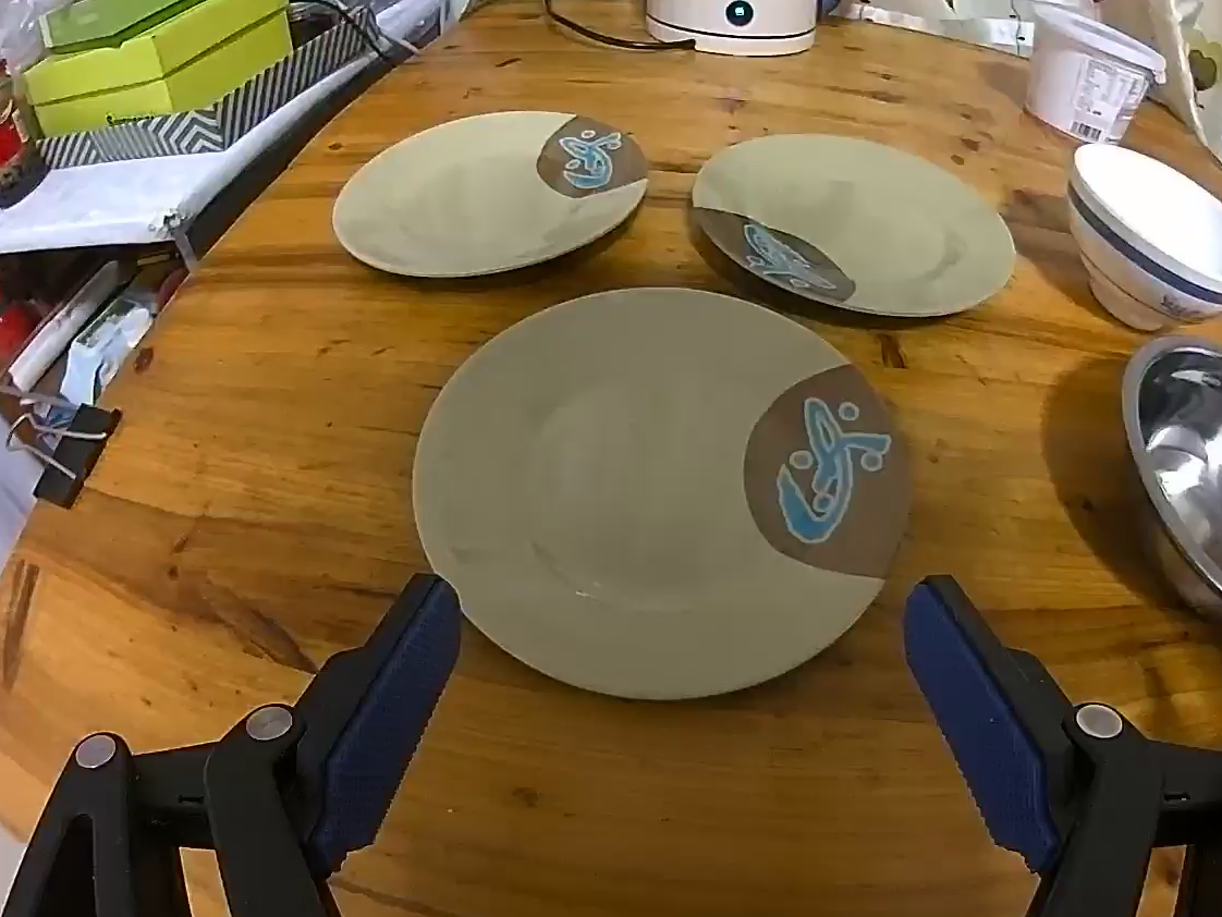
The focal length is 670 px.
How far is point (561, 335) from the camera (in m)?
0.23
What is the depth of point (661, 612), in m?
0.17
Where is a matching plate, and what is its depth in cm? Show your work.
Location: (666, 489)
Opposite edges: (414, 493), (909, 493)
Apparent size = 909 − 414 = 495 px
Real size ≈ 14.7 cm
Depth = focal length × real size ÷ apparent size = 670 × 14.7 ÷ 495 = 19.9 cm
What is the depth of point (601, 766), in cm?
15.1
